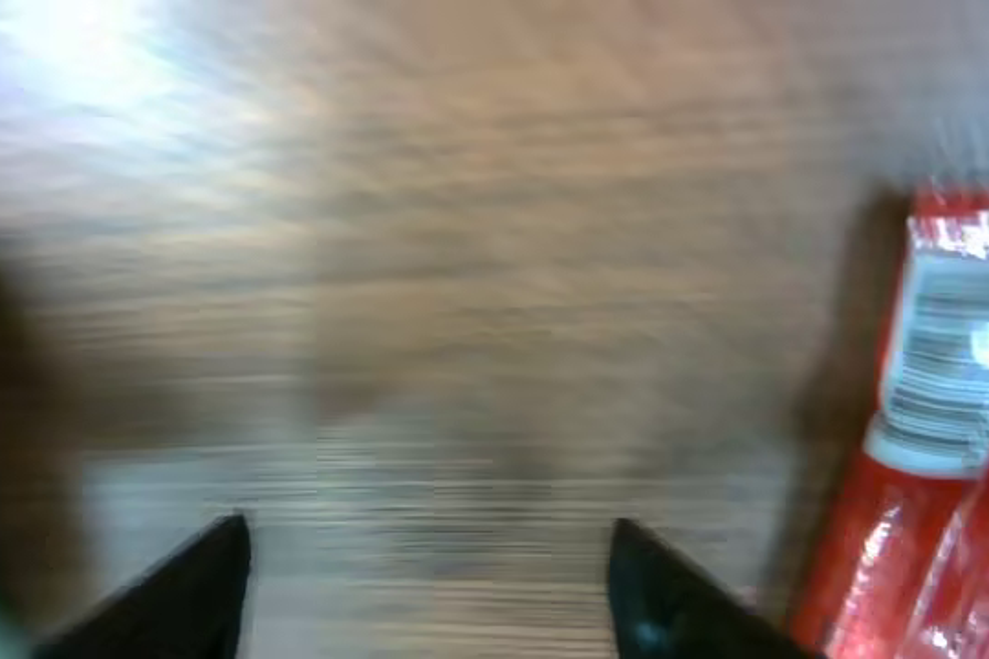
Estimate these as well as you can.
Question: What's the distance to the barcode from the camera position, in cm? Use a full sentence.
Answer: The estimated depth of the barcode from the camera is 8.0 cm.

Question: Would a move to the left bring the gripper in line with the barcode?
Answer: nope

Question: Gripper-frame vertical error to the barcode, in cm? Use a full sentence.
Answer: To line the gripper up with the barcode in its own frame, it must move 3.1 cm up.

